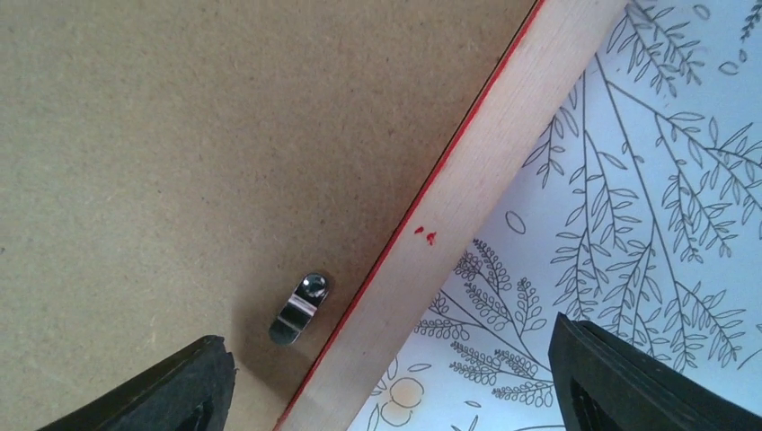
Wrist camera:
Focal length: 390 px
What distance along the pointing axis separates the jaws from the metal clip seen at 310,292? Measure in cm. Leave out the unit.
0.9
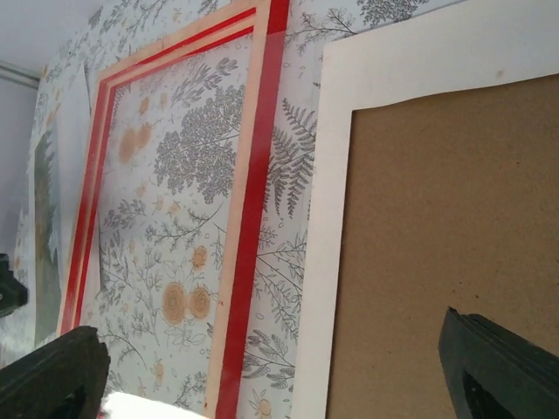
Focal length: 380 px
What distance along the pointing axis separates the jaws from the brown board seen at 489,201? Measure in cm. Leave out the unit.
9.4
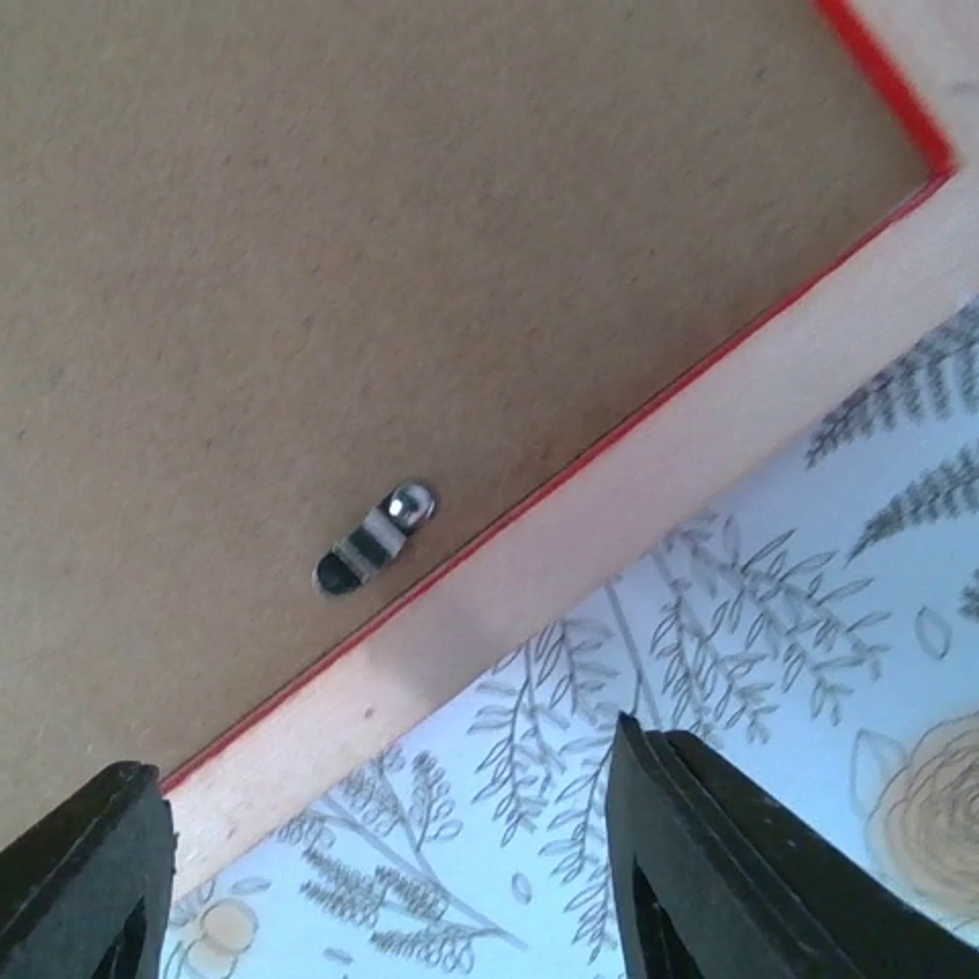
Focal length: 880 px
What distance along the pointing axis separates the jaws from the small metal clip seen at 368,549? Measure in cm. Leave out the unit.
5.0
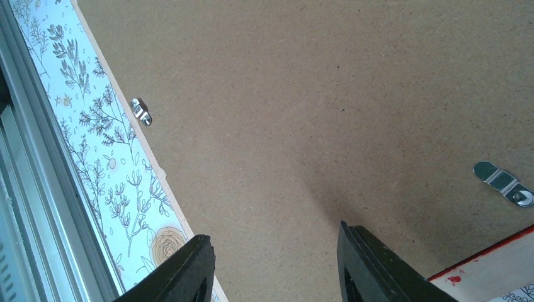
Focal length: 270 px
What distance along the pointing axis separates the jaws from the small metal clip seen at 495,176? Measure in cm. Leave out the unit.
2.6
